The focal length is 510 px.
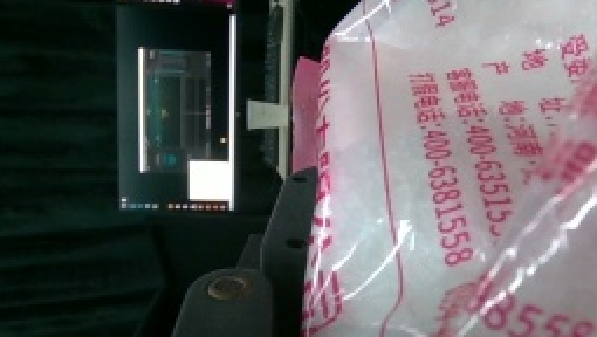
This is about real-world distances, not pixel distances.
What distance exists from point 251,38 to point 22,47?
0.967m

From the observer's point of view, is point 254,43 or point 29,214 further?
point 29,214

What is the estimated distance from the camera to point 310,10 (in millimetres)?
1333

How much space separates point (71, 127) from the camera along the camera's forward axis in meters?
2.313

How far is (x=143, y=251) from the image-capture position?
92.26 inches

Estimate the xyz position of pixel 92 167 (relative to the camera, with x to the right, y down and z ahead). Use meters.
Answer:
(-0.875, 0.002, 2.327)

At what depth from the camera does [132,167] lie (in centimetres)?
207.1

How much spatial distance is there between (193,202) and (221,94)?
0.435 m

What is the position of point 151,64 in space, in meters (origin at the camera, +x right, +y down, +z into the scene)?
(-0.547, -0.389, 2.049)

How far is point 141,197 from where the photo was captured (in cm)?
207.9

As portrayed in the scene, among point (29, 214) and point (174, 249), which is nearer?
point (174, 249)

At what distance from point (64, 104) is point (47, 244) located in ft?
2.018

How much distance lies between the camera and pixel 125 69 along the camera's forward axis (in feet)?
6.741

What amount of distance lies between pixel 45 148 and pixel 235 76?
90.8cm

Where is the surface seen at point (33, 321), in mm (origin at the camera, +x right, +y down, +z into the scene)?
(-1167, 689, 2372)

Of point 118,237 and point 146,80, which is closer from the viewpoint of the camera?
point 146,80

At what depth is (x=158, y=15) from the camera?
204.2 cm

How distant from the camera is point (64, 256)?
7.736 feet

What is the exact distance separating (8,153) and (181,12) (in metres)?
0.982

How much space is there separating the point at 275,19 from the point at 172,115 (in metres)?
0.554

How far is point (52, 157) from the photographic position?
2.325 metres
